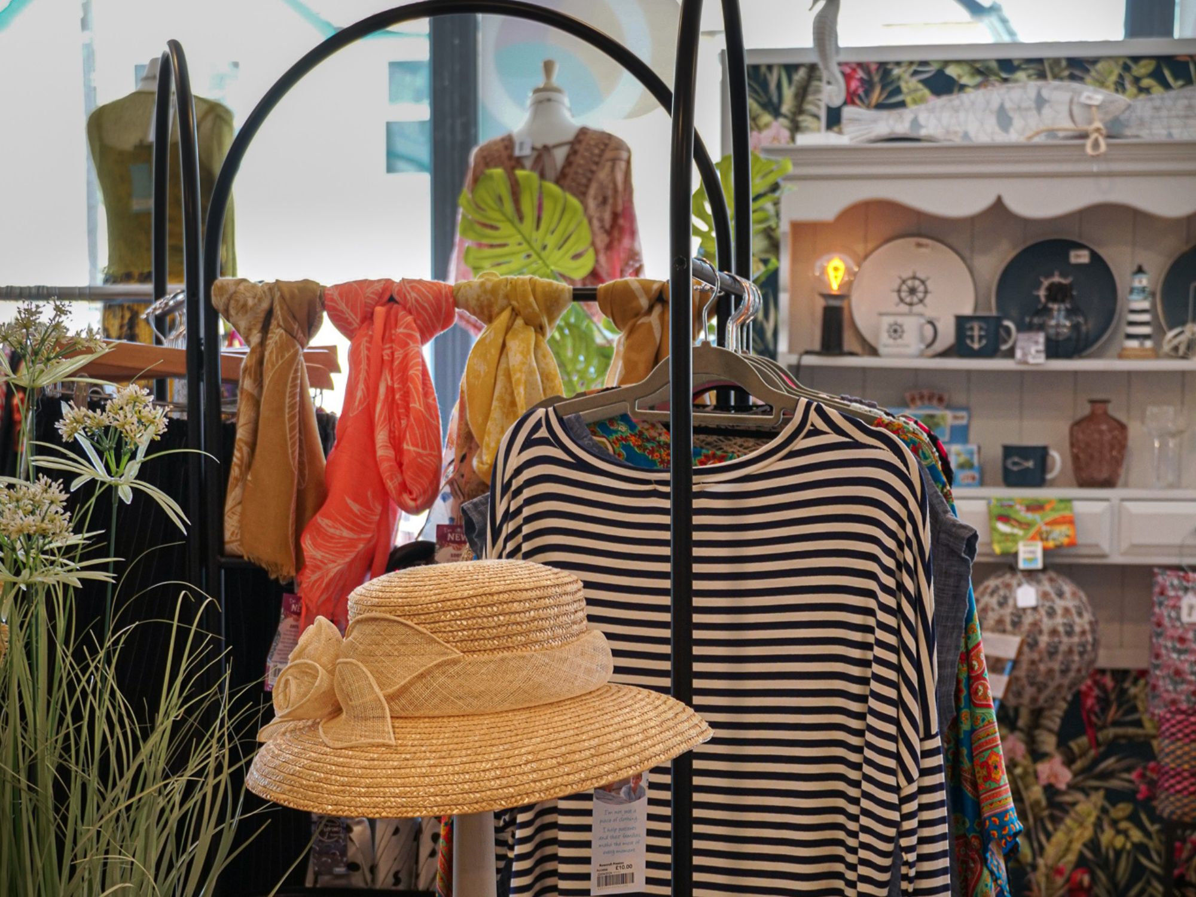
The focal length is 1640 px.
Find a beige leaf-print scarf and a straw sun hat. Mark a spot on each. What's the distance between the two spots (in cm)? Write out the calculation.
Beige leaf-print scarf: at (271, 422), depth ≈ 203.1 cm
Straw sun hat: at (459, 701), depth ≈ 150.9 cm
Gap in the image plane ≈ 38.2 cm
Depth gap = 203.1 - 150.9 = 52.2 cm
Distance = √(gap in the image plane² + depth gap²) = √(38.2² + 52.2²) = 64.7 cm
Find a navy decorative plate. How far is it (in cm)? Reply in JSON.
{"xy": [1055, 268], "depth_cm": 328.7}
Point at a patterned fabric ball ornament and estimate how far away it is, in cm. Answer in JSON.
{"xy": [1042, 634], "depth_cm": 308.8}
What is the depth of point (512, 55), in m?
3.470
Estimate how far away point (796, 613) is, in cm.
178.2
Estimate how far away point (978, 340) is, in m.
3.187
